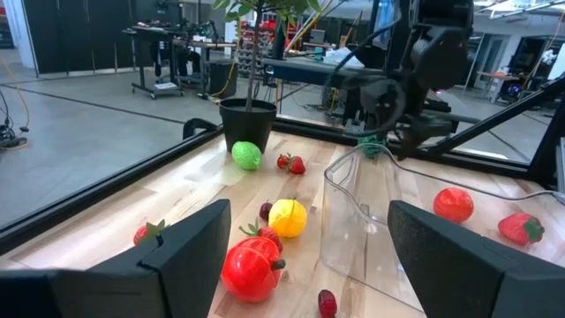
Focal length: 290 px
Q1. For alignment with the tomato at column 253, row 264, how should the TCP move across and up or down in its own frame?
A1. Left: 1.5 inches; down: 4.7 inches.

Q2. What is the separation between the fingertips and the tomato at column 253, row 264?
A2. 6.7 inches.

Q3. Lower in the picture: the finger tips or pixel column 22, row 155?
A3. The finger tips.

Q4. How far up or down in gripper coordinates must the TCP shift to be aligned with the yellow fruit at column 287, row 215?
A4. Down: 5.2 inches.

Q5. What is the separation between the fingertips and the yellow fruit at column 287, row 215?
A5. 10.1 inches.

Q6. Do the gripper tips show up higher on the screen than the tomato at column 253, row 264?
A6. Yes.

